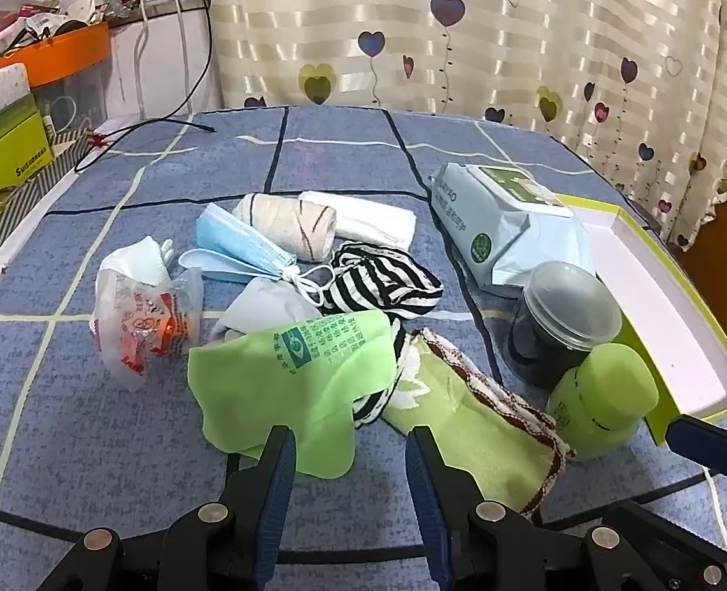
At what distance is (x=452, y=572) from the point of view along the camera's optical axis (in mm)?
62

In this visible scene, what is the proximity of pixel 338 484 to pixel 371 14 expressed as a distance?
663mm

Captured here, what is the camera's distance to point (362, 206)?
13.13 inches

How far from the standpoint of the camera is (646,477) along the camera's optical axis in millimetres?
192

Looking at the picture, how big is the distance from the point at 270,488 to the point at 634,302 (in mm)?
384

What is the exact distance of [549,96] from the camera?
68.3 centimetres

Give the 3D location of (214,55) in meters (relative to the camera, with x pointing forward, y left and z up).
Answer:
(0.547, 0.247, 0.422)

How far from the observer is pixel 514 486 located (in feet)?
0.543

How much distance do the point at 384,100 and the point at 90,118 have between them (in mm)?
555

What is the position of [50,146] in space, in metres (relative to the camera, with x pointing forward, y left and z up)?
(0.482, 0.532, 0.279)

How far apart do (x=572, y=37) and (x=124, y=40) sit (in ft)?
2.813

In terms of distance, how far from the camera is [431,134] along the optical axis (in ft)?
1.824

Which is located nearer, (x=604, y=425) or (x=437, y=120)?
(x=604, y=425)

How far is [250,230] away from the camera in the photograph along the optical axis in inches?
10.22

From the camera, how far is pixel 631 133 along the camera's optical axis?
76.6cm

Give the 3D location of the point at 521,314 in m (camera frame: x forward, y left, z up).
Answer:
(0.240, -0.103, -0.011)

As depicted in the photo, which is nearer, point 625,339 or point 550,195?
point 625,339

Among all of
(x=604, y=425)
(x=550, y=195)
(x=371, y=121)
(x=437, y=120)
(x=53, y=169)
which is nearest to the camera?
(x=604, y=425)

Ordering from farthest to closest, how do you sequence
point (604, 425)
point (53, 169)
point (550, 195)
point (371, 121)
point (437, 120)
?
point (437, 120) → point (371, 121) → point (53, 169) → point (550, 195) → point (604, 425)

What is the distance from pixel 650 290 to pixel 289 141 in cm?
47.4

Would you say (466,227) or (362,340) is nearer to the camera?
(362,340)

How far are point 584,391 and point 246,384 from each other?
0.576 feet

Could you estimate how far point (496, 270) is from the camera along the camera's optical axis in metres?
0.271
